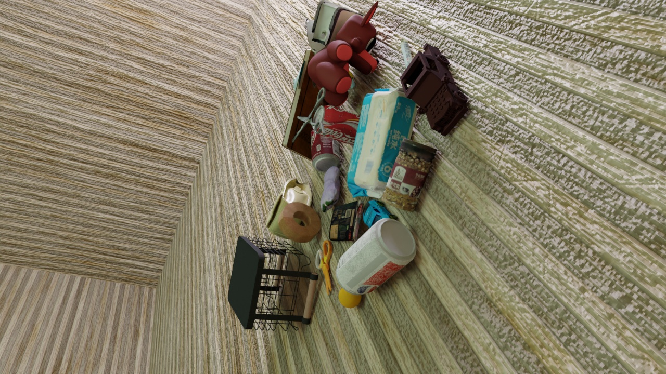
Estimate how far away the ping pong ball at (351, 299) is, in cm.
83.8
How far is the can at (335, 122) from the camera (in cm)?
98.4
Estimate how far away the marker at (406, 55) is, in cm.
87.8
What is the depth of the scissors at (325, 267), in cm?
99.0
